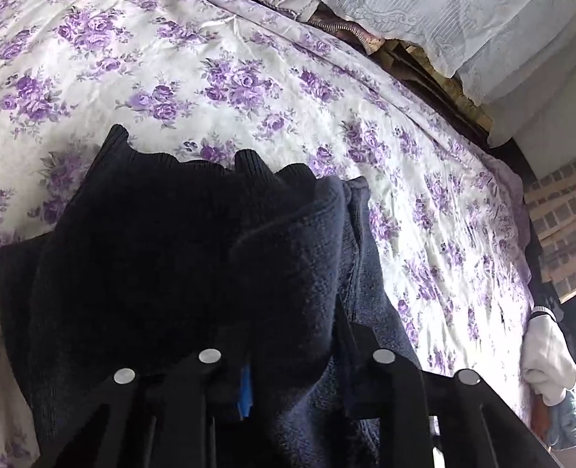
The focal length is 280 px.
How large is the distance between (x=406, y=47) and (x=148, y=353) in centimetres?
60.0

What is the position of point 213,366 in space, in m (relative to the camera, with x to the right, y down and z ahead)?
(-0.022, 0.038, 0.073)

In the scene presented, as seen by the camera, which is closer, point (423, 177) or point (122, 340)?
point (122, 340)

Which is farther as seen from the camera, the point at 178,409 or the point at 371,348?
the point at 371,348

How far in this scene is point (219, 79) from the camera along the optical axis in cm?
22.6

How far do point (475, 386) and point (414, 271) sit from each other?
238 mm

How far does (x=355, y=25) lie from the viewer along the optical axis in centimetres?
38.5

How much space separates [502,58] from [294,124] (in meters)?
0.558

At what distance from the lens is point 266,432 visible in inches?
3.51

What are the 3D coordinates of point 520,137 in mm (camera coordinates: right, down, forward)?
(773, -326, 661)

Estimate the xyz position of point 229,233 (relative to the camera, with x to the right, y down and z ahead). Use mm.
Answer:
(-32, -1, 153)

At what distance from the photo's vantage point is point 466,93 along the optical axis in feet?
1.600

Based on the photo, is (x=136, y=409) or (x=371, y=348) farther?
(x=371, y=348)

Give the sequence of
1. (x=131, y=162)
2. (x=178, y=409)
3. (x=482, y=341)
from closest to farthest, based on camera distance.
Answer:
1. (x=178, y=409)
2. (x=131, y=162)
3. (x=482, y=341)

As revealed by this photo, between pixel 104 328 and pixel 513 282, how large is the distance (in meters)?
0.708

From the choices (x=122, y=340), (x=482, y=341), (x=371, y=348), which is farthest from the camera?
(x=482, y=341)

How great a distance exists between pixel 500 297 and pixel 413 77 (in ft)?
1.554

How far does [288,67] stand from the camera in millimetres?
269

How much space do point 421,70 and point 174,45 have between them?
1.629 ft

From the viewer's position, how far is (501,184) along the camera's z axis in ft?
1.960

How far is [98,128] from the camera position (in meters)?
0.152

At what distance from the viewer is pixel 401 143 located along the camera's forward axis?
0.344 m

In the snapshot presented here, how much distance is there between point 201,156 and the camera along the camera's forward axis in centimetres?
19.5
